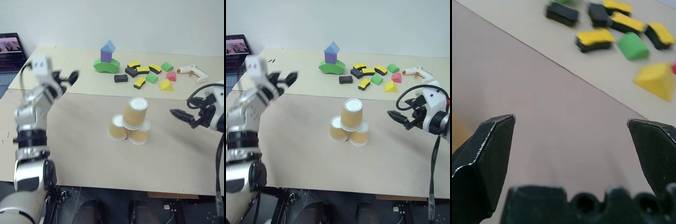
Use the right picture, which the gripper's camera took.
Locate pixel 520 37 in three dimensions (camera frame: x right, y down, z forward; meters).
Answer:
(-0.081, -0.138, 0.339)

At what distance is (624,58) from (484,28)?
0.269 metres

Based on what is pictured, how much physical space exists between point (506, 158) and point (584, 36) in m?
0.307

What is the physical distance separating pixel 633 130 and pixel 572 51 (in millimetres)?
271

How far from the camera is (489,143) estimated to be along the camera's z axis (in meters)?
0.064

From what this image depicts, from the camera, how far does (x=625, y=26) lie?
0.385 m

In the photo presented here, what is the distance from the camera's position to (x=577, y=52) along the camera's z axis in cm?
33.8

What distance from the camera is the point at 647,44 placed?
0.381 meters

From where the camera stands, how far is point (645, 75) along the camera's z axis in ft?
1.031

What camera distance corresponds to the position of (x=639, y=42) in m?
0.348

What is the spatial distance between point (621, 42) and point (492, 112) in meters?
0.274

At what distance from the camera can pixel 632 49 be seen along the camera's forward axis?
1.135 feet

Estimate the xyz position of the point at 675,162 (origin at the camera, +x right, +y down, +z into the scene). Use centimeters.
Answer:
(4.0, 1.8, 6.6)

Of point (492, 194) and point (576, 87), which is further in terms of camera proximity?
point (576, 87)

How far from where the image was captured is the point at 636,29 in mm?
380

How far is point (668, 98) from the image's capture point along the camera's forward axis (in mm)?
301

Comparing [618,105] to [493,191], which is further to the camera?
[618,105]

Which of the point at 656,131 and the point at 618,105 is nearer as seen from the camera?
the point at 656,131

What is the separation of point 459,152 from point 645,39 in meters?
0.423

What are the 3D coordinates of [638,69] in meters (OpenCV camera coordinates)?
(0.136, -0.077, 0.337)

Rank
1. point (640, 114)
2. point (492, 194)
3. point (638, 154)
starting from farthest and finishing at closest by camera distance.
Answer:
point (640, 114)
point (638, 154)
point (492, 194)

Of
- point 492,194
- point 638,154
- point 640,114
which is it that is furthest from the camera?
point 640,114
